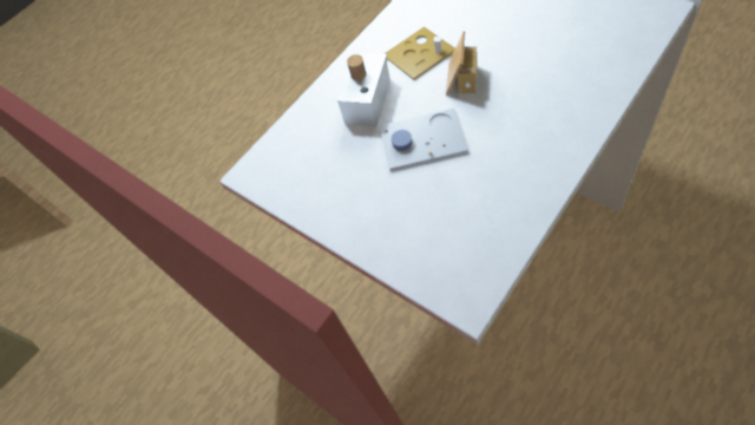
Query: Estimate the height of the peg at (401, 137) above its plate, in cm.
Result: ~1.8 cm
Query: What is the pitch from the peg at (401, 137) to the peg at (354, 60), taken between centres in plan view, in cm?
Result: ~17.1 cm
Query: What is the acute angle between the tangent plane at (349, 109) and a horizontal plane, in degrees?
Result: ~90 degrees
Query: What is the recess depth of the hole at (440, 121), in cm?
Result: ~0.5 cm
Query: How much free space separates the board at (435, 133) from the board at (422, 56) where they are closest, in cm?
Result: ~11.7 cm
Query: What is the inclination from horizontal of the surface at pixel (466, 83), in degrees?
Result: ~90 degrees
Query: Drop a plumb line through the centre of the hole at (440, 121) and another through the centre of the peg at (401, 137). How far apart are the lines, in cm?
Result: ~9.6 cm
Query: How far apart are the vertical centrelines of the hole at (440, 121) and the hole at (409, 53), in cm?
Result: ~23.1 cm
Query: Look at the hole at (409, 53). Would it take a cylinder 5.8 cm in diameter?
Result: nope
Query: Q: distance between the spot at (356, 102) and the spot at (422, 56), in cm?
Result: ~24.4 cm
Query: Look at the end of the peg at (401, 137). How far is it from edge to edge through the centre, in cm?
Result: ~4.4 cm
